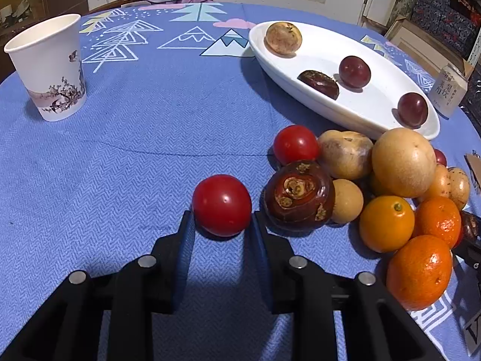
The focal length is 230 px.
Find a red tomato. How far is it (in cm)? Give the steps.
Pixel: (221, 203)
Edges: (212, 176), (232, 235)
Apparent span = √((232 - 212)² + (235 - 176)²) = 62 px
Physical span ≈ 3.2 cm
Depth = focal length × physical span / apparent span = 230 × 3.2 / 62 = 11.9 cm
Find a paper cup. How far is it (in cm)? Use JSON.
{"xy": [44, 54], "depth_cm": 12.1}
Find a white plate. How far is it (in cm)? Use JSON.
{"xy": [361, 116], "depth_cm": 14.5}
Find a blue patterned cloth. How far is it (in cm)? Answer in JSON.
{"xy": [35, 201], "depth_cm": 11.9}
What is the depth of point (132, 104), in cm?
19.0
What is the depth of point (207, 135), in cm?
17.2
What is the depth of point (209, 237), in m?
0.123
